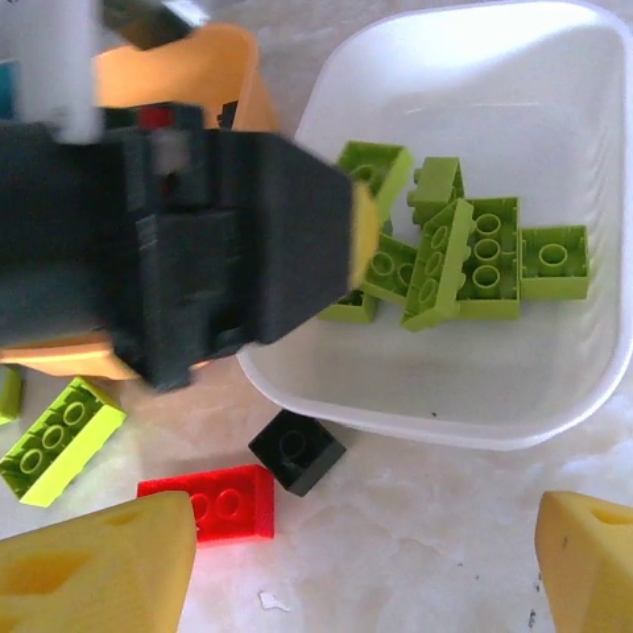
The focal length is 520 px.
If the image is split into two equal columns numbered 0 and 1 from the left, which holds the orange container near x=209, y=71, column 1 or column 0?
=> column 0
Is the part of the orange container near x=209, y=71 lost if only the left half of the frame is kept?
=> no
